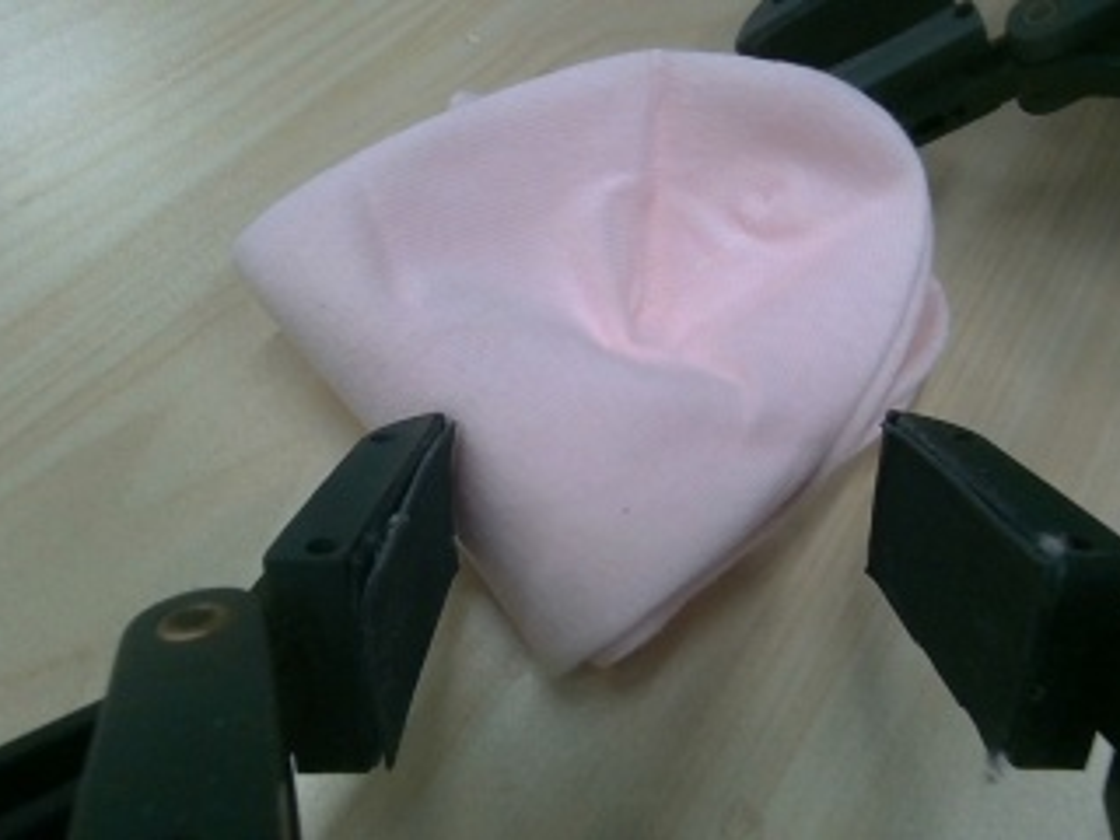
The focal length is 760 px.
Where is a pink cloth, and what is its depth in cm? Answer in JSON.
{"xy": [610, 271], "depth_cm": 12.0}
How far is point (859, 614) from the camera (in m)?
0.118
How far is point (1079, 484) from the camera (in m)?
0.133
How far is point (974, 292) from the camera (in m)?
0.150
